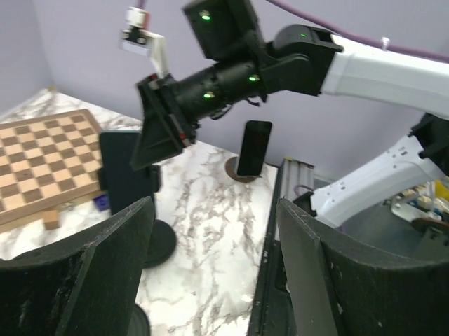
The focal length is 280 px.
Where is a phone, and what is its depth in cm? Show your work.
Location: (257, 131)
Opposite edges: (241, 145), (266, 151)
Span in the image = √((266 - 241)² + (151 - 145)²) = 26 px
Physical span ≈ 6.4 cm
Depth = focal length · physical span / span in the image = 280 · 6.4 / 26 = 68.9 cm
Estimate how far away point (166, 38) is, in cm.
67.4
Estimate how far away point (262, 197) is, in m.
0.70
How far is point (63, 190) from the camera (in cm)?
55.0
